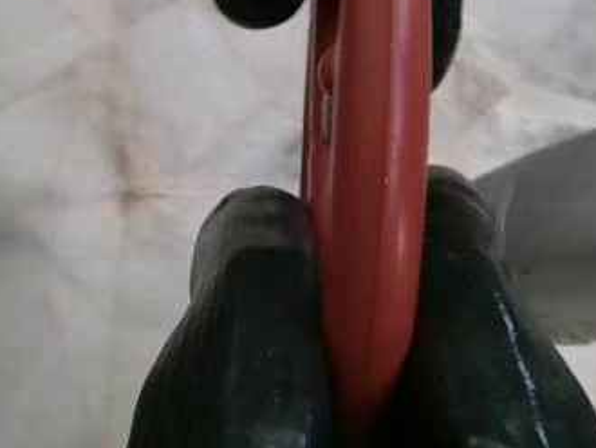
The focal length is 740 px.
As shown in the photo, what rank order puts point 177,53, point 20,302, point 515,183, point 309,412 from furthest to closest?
point 177,53 → point 20,302 → point 515,183 → point 309,412

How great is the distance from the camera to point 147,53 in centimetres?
103.5

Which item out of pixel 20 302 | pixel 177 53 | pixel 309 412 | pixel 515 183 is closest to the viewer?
pixel 309 412

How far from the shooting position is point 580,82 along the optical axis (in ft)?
3.786

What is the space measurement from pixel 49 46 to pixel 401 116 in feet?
3.453

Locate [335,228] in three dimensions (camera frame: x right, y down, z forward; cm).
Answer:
(0.3, 0.0, 6.4)

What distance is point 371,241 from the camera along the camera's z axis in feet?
0.202

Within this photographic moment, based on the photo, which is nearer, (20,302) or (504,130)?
(20,302)

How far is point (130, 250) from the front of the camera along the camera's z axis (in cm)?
90.7

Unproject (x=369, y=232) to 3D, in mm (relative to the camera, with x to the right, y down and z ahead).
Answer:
(6, 1, 62)

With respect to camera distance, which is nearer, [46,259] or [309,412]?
[309,412]

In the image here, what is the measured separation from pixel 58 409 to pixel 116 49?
0.500 m

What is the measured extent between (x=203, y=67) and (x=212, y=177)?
0.592 feet

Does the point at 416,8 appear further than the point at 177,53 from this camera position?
No

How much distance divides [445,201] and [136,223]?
876mm

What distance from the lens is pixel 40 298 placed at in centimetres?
86.6

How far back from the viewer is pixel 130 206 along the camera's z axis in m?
0.930

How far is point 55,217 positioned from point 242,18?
86.4 centimetres

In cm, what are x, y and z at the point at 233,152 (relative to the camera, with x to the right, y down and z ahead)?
(-8.6, -9.6, 98.3)

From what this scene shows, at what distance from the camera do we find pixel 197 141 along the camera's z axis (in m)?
0.984

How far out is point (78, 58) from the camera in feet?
3.330

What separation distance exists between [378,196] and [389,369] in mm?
14

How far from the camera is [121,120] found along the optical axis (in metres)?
0.982
